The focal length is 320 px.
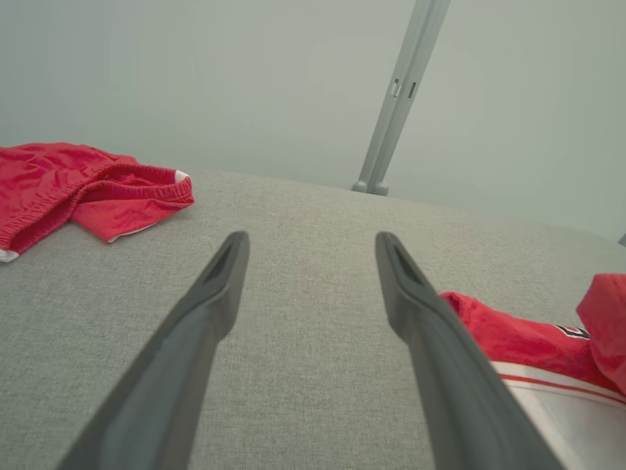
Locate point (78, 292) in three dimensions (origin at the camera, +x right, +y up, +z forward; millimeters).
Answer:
(-177, -43, 233)

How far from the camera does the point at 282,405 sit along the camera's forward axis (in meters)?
0.205

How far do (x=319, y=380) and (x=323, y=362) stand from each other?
0.048 ft

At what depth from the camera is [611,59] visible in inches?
25.70

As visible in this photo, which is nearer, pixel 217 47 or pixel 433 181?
pixel 217 47

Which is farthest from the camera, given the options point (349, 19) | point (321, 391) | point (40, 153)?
point (349, 19)

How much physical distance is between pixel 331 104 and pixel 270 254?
482 millimetres

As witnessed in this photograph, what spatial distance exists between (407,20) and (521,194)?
54.5cm

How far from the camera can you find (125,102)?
62.5 centimetres

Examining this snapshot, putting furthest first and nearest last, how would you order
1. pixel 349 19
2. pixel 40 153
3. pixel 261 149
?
1. pixel 261 149
2. pixel 349 19
3. pixel 40 153

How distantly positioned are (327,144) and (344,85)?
133mm

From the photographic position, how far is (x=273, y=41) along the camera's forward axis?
1.951 feet

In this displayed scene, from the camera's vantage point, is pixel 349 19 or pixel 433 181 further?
pixel 433 181

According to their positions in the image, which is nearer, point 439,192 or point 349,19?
point 349,19

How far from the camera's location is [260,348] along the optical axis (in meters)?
0.231

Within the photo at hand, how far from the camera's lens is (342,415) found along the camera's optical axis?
0.687ft

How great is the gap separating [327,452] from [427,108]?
0.683m

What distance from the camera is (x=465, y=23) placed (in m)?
0.591

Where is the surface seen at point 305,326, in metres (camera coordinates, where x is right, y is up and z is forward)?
(-0.006, -0.072, 0.255)

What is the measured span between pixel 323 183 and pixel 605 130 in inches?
27.43

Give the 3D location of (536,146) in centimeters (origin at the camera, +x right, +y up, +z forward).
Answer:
(54.2, 21.5, 76.9)

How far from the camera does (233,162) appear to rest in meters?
0.737

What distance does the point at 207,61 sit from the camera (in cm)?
60.1
